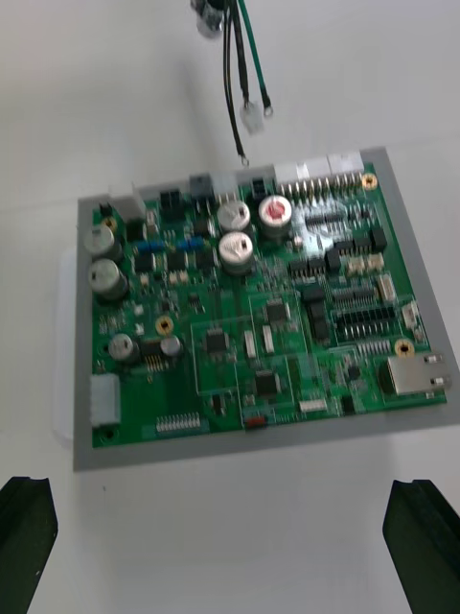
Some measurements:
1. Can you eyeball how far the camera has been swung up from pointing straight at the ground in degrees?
21
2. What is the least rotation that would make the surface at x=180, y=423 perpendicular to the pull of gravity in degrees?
2
